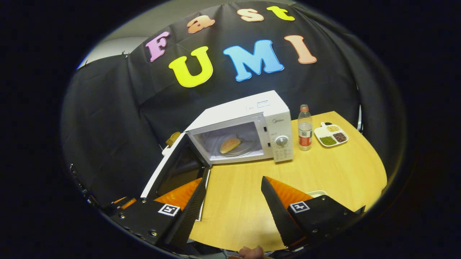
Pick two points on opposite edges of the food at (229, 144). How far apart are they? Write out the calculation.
True size ~ 12.0 cm
Endpoints: (219, 150), (239, 139)
Size in the image = sqrt((239 - 219)**2 + (150 - 139)**2) = 23 px
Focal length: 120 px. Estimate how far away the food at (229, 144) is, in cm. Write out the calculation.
Distance = focal length * true size / size in the image = 120 * 12.0 / 23 = 62.6 cm
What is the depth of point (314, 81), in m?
0.543
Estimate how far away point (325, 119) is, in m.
0.528
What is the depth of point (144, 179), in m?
0.797
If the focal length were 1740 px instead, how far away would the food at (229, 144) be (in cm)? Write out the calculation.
Distance = focal length * true size / size in the image = 1740 * 12.0 / 23 = 907.8 cm
